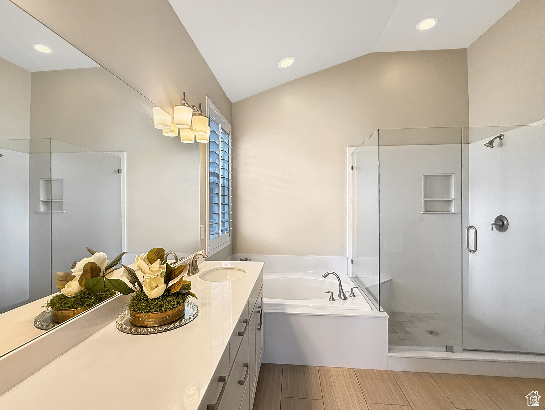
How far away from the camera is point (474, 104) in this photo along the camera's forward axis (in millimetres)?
2826

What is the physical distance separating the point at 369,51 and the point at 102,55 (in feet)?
9.03

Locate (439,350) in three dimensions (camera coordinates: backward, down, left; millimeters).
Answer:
(-2111, 1140, -1308)

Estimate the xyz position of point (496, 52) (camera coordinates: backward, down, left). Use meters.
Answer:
(-2.53, -1.44, -2.10)

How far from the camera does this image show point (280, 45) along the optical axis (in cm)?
228

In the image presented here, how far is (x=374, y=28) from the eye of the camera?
250 centimetres

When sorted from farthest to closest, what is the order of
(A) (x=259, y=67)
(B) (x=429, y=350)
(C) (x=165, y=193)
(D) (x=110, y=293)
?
(A) (x=259, y=67)
(B) (x=429, y=350)
(C) (x=165, y=193)
(D) (x=110, y=293)

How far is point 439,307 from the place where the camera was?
2203 mm

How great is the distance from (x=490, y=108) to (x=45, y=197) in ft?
11.3

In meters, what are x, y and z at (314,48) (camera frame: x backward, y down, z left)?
(-2.52, -1.47, -0.39)

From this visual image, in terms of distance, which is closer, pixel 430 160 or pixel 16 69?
pixel 16 69

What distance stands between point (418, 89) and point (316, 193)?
158 centimetres

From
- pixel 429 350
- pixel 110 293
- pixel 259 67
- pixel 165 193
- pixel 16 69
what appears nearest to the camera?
pixel 16 69

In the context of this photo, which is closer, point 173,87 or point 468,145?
point 173,87

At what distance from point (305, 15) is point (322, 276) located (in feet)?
7.66

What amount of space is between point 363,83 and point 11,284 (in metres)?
3.24

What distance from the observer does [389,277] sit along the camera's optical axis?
2225 mm

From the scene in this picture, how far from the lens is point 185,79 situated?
1.82 m

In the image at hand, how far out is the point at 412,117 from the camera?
2.94 meters

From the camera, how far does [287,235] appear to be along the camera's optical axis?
306cm

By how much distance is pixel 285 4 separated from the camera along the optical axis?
6.03 ft

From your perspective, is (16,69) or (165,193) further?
(165,193)

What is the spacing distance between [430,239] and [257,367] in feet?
5.41
